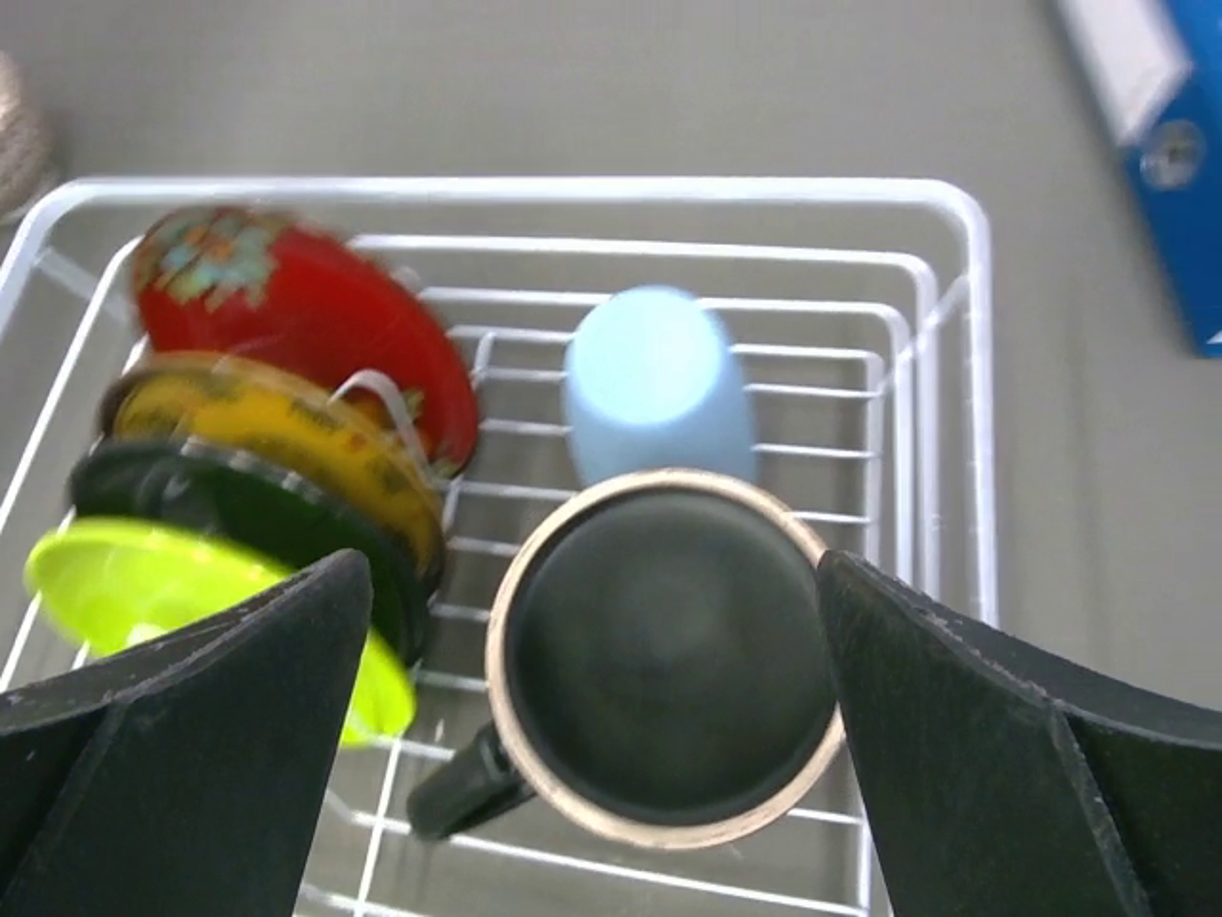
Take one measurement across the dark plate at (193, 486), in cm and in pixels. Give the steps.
Real size ≈ 12.9 cm
Edge pixels: (92, 451), (426, 602)
Size in pixels = √((426 − 92)² + (602 − 451)²) = 367 px
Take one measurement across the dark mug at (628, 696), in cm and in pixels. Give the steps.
Real size ≈ 9.8 cm
Edge pixels: (623, 841), (637, 475)
Size in pixels = √((637 − 623)² + (841 − 475)²) = 366 px
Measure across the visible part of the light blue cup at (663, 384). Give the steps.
Real size ≈ 6.1 cm
Edge pixels: (563, 386), (743, 384)
Size in pixels = √((743 − 563)² + (386 − 384)²) = 180 px
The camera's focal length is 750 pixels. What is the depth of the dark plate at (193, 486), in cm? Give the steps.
Depth = focal length × real size ÷ size in pixels = 750 × 12.9 ÷ 367 = 26.4 cm
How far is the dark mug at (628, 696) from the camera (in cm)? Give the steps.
Depth = focal length × real size ÷ size in pixels = 750 × 9.8 ÷ 366 = 20.1 cm
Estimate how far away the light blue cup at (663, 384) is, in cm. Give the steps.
Depth = focal length × real size ÷ size in pixels = 750 × 6.1 ÷ 180 = 25.4 cm
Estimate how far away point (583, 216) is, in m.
0.426
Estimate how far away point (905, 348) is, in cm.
36.4
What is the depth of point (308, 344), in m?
0.325
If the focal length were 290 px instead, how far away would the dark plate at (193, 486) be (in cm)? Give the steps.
Depth = focal length × real size ÷ size in pixels = 290 × 12.9 ÷ 367 = 10.2 cm
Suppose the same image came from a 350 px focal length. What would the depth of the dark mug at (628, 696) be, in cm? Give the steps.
Depth = focal length × real size ÷ size in pixels = 350 × 9.8 ÷ 366 = 9.4 cm
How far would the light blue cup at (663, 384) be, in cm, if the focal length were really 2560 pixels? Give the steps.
Depth = focal length × real size ÷ size in pixels = 2560 × 6.1 ÷ 180 = 86.8 cm
